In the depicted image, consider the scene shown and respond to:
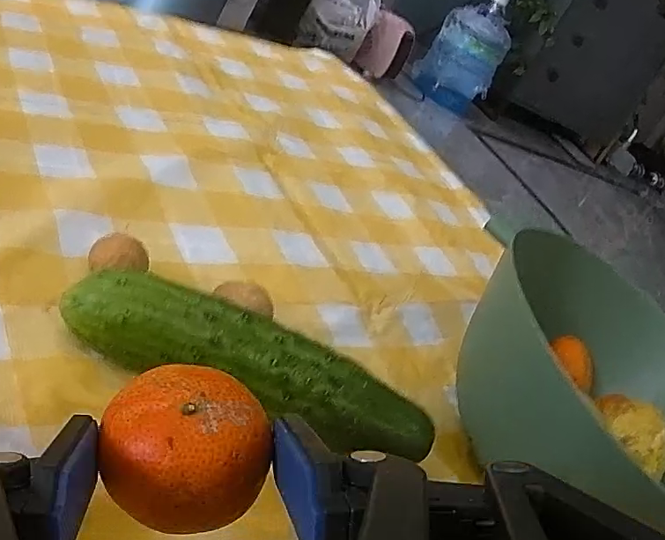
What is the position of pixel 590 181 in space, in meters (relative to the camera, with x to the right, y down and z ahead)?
(1.304, -0.432, 3.094)

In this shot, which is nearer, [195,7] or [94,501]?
[94,501]

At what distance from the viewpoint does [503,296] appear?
0.29m

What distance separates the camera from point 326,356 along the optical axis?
0.25m

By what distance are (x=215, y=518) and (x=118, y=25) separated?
43.3cm

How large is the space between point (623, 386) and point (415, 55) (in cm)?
237.7

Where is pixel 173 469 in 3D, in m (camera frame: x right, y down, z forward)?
(-0.032, 0.041, 0.128)

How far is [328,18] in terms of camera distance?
6.698 feet

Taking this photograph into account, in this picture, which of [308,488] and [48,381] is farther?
[48,381]

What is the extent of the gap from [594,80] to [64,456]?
10.940 feet

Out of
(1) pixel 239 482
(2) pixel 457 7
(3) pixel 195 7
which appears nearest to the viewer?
(1) pixel 239 482

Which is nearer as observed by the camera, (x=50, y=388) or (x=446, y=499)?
(x=446, y=499)

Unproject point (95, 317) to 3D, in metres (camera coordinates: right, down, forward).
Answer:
(-0.082, 0.017, 0.218)

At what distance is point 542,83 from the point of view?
2.80 meters

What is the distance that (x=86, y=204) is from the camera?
0.29 metres

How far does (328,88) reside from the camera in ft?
1.94

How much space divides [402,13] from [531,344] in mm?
2475

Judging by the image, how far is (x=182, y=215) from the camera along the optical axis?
0.33m

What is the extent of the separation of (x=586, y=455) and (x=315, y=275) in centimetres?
17.0

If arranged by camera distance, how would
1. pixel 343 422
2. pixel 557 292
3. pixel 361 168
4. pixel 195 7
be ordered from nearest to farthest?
pixel 343 422 < pixel 557 292 < pixel 361 168 < pixel 195 7

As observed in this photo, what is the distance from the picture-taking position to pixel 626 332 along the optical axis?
15.47 inches

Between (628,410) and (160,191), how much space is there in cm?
27.2

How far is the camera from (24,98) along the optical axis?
32.8cm
